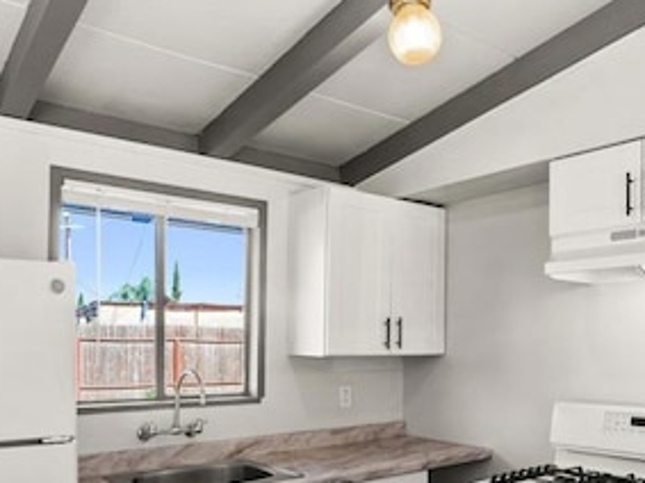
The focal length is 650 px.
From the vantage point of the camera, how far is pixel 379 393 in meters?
3.59

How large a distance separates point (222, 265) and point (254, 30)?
116 centimetres

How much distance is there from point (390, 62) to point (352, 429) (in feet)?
6.07

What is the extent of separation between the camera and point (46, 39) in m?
2.24

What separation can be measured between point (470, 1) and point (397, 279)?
4.55 ft

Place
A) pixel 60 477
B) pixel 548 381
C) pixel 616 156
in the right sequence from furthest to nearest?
pixel 548 381, pixel 616 156, pixel 60 477

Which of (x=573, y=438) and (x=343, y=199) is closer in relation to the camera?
(x=573, y=438)

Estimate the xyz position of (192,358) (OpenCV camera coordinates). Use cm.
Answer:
(-61, 57, 310)

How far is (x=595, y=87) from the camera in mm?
2586

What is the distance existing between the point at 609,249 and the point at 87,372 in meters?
2.20

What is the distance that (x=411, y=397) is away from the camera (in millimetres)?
3643

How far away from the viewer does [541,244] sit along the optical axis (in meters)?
3.09

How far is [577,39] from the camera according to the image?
262 centimetres

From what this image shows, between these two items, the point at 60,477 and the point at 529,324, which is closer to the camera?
the point at 60,477

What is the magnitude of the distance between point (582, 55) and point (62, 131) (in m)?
2.09

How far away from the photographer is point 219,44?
2.63m

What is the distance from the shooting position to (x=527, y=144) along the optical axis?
2816 mm

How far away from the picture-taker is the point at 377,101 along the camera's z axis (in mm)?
3120

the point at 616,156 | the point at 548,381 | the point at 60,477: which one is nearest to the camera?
the point at 60,477

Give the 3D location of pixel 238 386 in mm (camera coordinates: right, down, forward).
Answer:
(-412, 726, 3200)

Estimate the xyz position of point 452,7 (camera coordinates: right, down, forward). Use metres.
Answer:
(0.49, -0.84, 2.51)

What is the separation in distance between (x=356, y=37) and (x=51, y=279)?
51.9 inches

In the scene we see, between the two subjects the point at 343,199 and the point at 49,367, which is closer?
the point at 49,367
